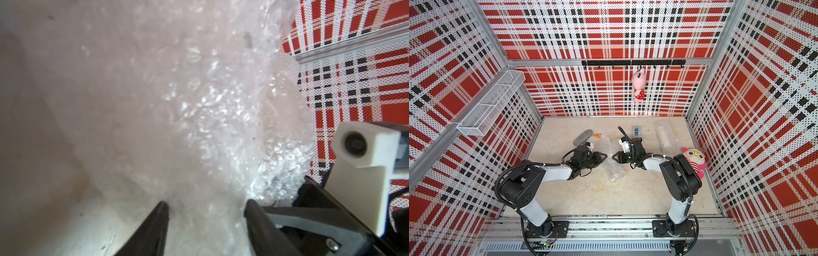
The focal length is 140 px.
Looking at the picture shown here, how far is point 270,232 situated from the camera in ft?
0.217

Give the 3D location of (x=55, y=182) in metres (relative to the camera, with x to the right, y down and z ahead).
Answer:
(-0.086, 0.030, 0.082)

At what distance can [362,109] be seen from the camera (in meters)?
0.515

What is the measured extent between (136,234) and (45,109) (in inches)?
3.18

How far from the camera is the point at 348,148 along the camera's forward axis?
0.424ft

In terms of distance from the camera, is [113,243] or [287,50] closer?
[113,243]

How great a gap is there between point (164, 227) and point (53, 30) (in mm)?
123

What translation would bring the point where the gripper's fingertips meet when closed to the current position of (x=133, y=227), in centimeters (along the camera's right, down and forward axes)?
(-5.7, 2.4, 1.8)

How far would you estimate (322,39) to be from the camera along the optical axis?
542 mm

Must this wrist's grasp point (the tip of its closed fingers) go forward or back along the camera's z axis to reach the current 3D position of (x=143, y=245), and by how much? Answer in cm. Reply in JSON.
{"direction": "back", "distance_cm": 3.4}

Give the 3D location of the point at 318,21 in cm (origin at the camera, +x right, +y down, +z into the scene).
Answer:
(38.3, -33.2, 48.1)

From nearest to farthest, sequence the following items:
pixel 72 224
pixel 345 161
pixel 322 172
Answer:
pixel 72 224 < pixel 345 161 < pixel 322 172

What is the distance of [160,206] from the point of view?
0.280 feet

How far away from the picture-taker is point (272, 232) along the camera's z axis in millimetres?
66

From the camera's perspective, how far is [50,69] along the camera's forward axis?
80 mm

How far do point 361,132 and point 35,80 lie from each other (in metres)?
0.229

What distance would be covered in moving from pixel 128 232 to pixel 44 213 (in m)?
0.055

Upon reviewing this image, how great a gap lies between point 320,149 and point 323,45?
38.6 centimetres

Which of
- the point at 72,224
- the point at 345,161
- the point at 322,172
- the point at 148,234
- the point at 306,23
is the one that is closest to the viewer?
the point at 148,234

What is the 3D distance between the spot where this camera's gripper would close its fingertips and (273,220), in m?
0.059

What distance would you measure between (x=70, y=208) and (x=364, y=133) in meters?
0.221

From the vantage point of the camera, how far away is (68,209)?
86mm

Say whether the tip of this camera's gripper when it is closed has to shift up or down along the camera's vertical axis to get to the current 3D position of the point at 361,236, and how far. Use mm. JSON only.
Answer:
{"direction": "down", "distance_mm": 22}

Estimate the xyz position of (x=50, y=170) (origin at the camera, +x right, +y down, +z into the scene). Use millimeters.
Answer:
(-87, 23, 81)

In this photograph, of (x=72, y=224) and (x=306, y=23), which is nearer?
(x=72, y=224)

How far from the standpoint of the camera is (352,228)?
10.4cm
